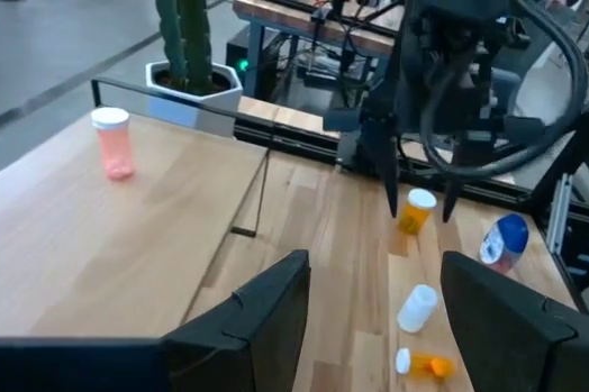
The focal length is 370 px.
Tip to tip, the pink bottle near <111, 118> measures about 0.065 m.
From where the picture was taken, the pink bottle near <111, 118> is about 0.306 m away.
